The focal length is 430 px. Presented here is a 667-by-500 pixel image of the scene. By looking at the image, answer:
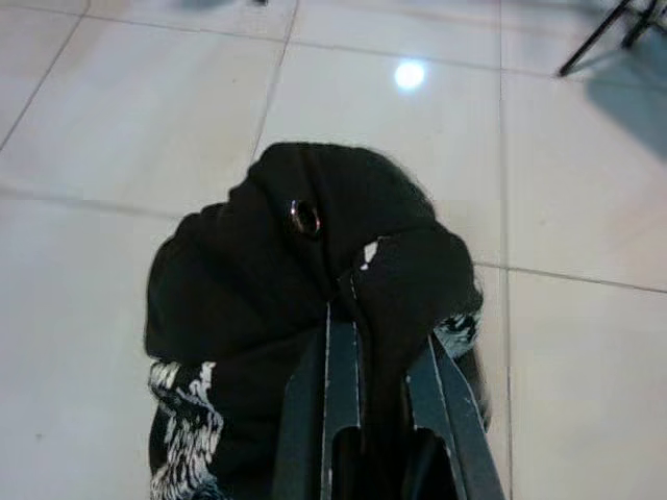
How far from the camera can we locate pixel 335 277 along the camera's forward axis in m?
0.113

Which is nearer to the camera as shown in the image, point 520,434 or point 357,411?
point 357,411

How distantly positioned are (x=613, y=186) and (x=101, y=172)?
1078mm

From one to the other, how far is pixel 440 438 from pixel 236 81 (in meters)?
1.040

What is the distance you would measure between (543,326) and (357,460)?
81.4 centimetres

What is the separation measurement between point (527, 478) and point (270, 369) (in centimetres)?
72.1

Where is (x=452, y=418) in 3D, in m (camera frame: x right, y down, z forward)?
(0.019, 0.029, 0.072)

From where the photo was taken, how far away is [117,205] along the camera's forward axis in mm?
849

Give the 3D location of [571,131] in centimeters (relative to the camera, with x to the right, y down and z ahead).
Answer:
(52.9, -26.4, 96.0)

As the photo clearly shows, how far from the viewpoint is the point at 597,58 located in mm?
1067

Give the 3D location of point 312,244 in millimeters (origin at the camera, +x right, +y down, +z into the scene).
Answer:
(-7, -1, 120)

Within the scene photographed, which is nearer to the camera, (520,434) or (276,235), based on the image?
(276,235)

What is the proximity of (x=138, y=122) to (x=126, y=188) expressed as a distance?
0.166 m

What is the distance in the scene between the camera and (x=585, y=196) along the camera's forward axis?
2.929 ft

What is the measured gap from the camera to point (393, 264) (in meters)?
0.092

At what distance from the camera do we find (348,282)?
92 mm

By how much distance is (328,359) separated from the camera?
0.259ft

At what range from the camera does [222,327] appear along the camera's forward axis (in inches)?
5.23

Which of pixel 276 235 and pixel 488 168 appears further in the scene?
pixel 488 168

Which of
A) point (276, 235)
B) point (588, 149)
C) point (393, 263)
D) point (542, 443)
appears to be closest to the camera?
point (393, 263)

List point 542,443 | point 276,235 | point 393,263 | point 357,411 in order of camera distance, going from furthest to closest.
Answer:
point 542,443
point 276,235
point 393,263
point 357,411

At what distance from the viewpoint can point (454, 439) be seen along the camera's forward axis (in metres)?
0.067

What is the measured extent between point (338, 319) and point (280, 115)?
92.3 centimetres
